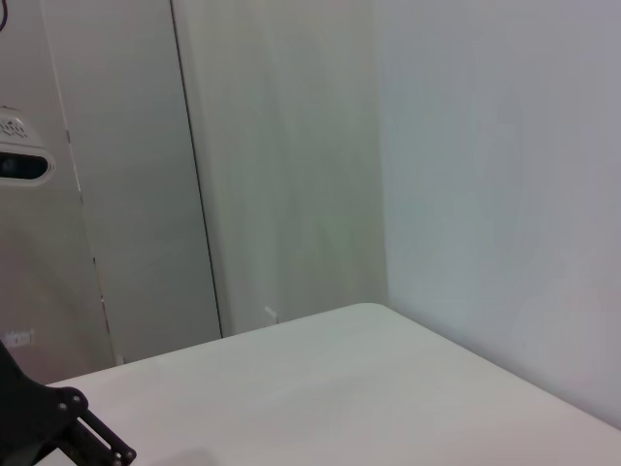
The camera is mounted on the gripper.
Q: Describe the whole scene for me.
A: A mostly bare white surface with a rounded corner fills the lower part of the view, beside a plain pale wall. Behind it on the left are tall grey panels, one with a light-coloured fitting that has a dark slot. A black part, probably the gripper, pokes in at the lower left.
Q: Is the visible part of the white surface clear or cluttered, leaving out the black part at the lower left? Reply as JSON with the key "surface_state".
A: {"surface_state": "clear"}
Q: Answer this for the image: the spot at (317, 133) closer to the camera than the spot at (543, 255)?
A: No
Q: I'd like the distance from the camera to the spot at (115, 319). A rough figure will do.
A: 1.98 m
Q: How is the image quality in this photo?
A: It is a little soft and grainy, but the main surfaces are easy to make out.
